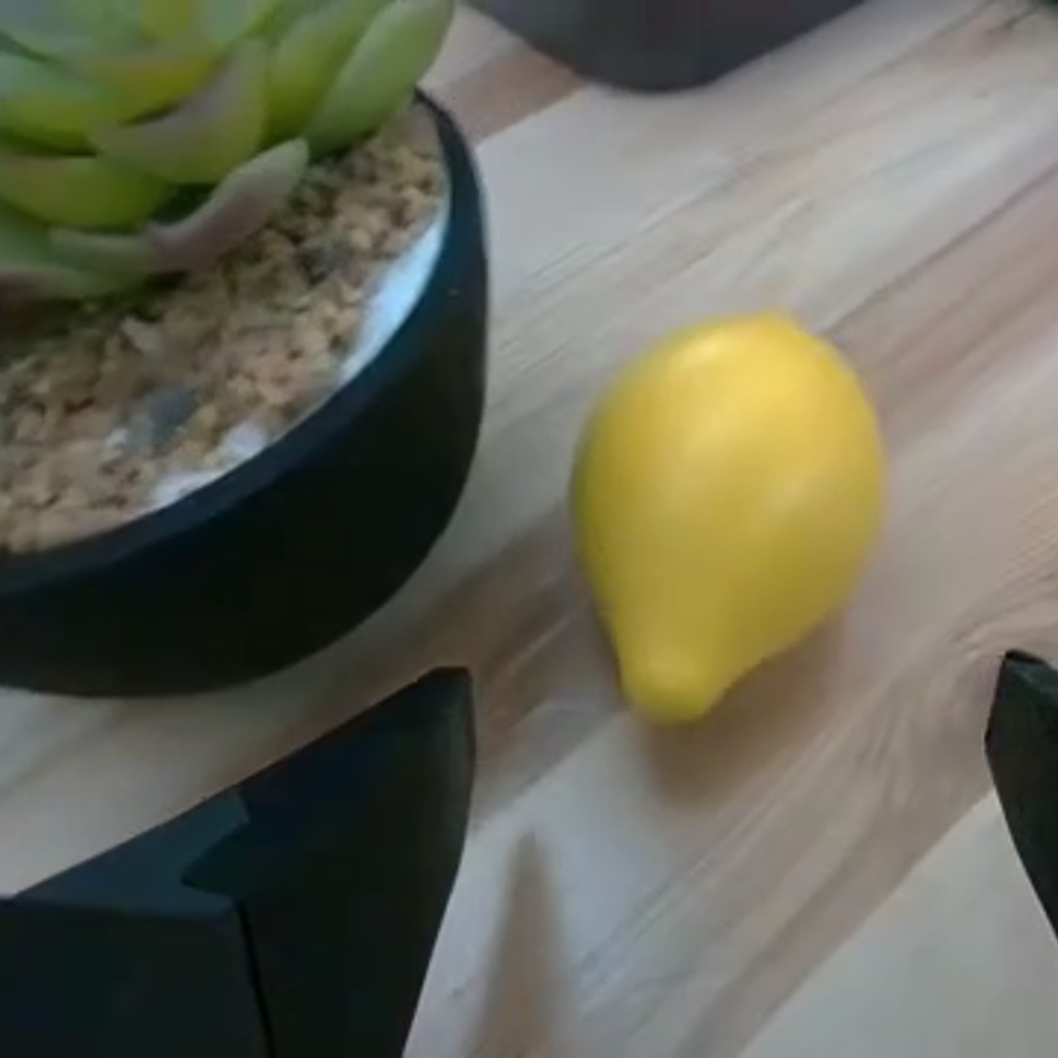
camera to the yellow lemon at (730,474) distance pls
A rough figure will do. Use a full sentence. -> Seen from the camera, the yellow lemon at (730,474) lies at a depth of 0.12 m.
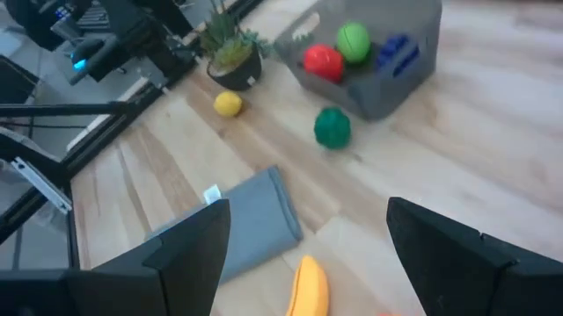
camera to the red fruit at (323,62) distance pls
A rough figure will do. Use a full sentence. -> Seen from the camera, the red fruit at (323,62) lies at a depth of 0.40 m.
